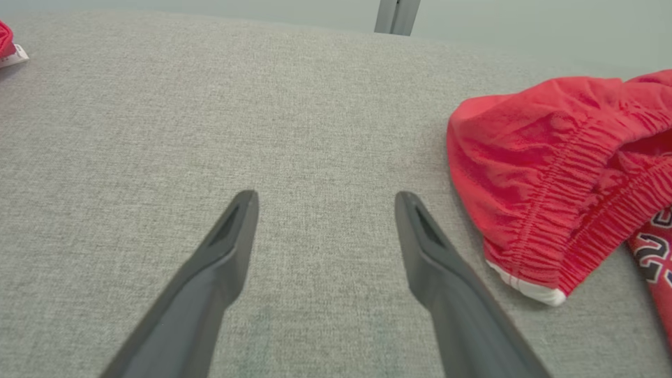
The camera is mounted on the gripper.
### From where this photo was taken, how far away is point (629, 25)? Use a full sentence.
Relative to the camera, point (629, 25) sits at a depth of 27 in.

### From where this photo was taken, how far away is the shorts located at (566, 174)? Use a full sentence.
Relative to the camera, the shorts located at (566, 174) sits at a depth of 6 in.

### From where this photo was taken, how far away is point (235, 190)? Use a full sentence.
Relative to the camera, point (235, 190) sits at a depth of 7 in.

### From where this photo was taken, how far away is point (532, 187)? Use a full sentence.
Relative to the camera, point (532, 187) sits at a depth of 6 in.

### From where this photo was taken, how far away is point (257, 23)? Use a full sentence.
Relative to the camera, point (257, 23) sits at a depth of 14 in.

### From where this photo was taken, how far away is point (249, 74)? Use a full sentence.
Relative to the camera, point (249, 74) sits at a depth of 10 in.

